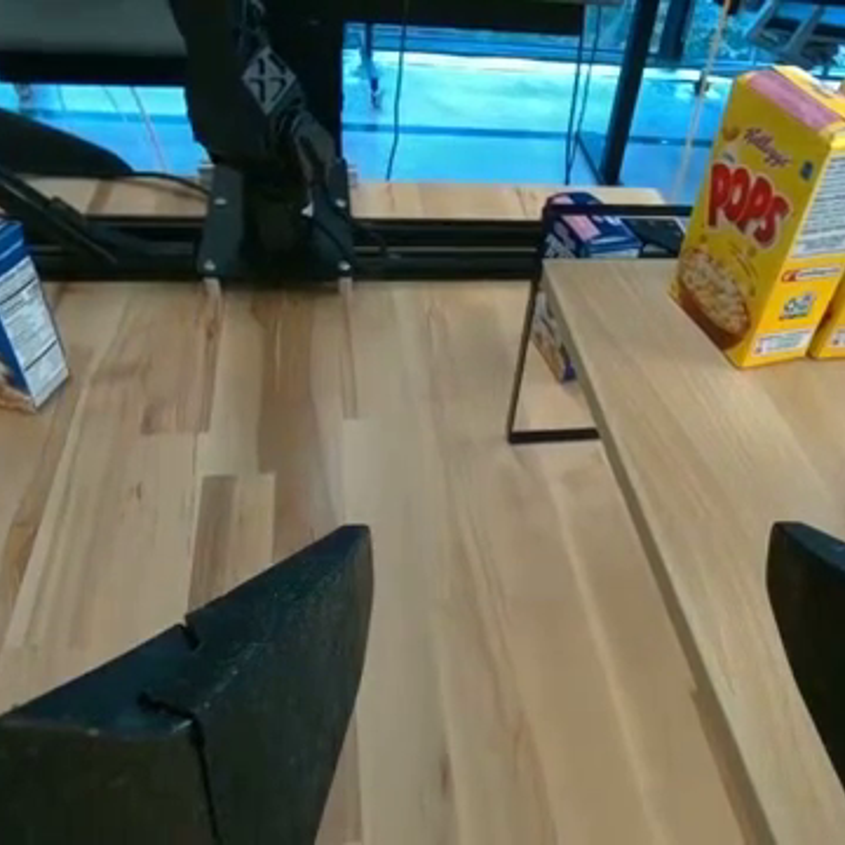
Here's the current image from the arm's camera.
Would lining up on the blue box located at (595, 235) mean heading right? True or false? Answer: true
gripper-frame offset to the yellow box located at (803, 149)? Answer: 11.3 centimetres to the right, then 5.1 centimetres up, then 24.2 centimetres forward
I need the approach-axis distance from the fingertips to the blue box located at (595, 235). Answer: 43.7 centimetres
